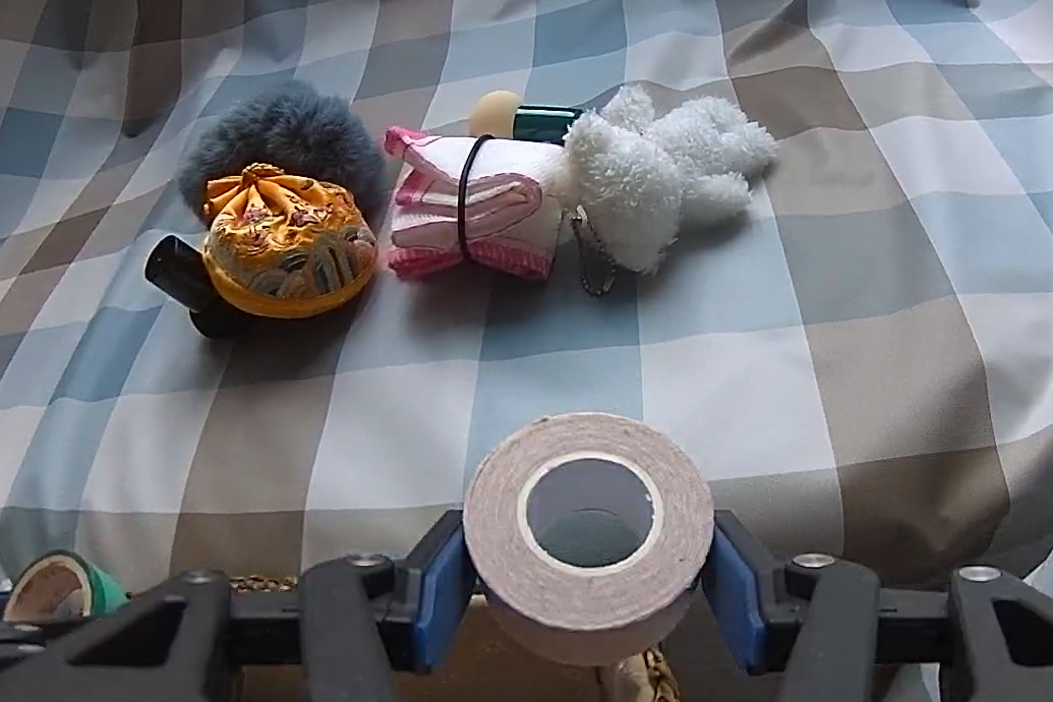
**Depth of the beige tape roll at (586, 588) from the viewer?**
~5 inches

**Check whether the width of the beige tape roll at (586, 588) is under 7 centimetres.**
yes

